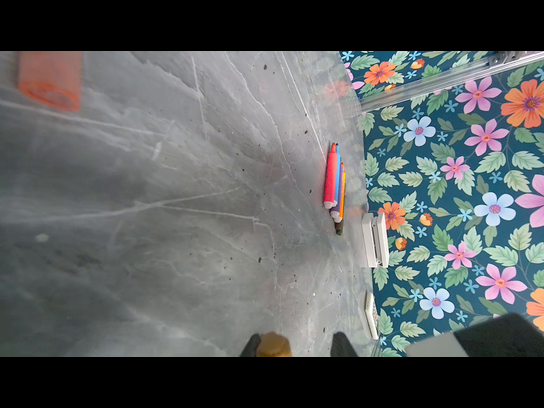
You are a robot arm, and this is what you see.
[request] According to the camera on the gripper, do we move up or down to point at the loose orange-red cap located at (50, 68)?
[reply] Up from the camera's view.
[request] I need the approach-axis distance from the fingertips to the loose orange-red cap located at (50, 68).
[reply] 3.2 cm in the pointing direction.
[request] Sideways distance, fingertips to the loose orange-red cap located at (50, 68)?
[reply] It's 8.7 cm to the left.
